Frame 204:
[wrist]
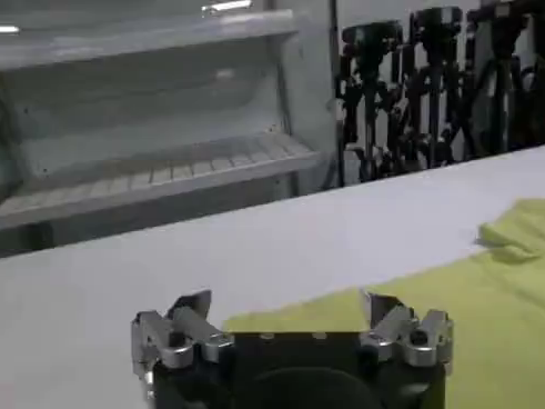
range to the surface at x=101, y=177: 108 cm
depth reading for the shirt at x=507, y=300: 31 cm
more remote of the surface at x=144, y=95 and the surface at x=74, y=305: the surface at x=144, y=95
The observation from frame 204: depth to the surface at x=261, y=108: 133 cm
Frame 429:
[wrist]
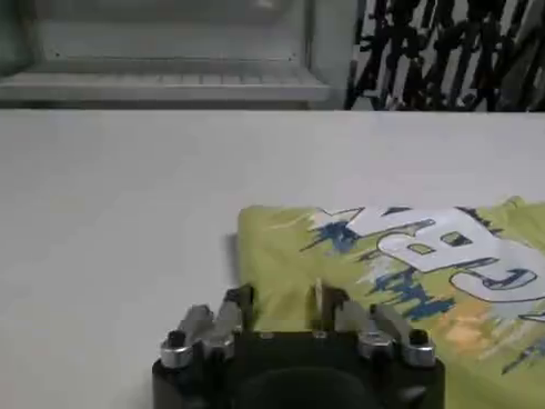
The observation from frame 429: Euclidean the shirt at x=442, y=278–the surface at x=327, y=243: 8 cm
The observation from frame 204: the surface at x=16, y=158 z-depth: 116 cm
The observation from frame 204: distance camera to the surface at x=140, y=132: 125 cm
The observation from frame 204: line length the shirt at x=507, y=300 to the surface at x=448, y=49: 115 cm
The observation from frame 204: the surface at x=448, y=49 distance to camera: 122 cm
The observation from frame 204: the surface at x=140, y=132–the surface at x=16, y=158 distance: 40 cm
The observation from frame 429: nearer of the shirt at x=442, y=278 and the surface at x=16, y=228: the shirt at x=442, y=278
